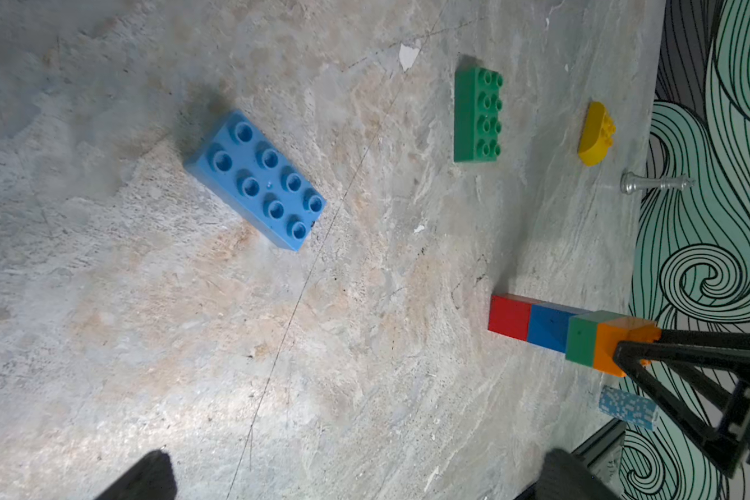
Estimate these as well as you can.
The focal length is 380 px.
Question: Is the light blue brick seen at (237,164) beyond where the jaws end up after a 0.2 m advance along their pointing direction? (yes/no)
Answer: no

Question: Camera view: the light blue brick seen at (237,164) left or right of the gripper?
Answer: I'm going with left.

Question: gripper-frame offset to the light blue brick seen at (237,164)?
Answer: The gripper should go 0.054 m left, 0.043 m up and 0.108 m forward.

